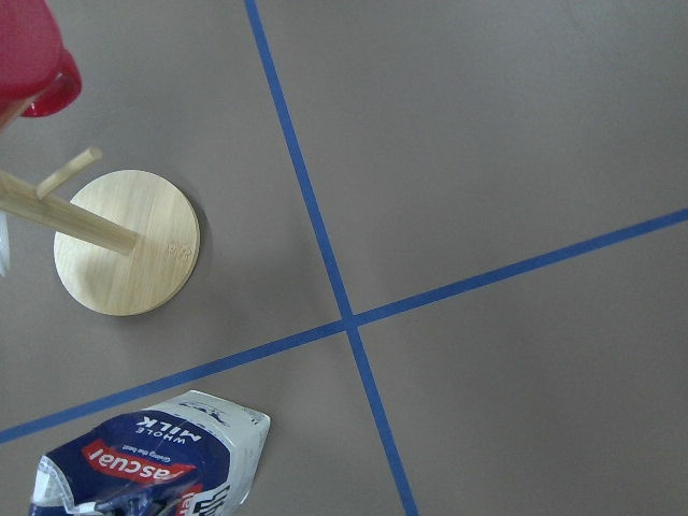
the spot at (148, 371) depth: 424 mm
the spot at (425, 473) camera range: 400 mm
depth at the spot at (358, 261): 428 mm
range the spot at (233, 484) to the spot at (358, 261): 197 mm
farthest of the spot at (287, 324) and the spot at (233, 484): the spot at (287, 324)
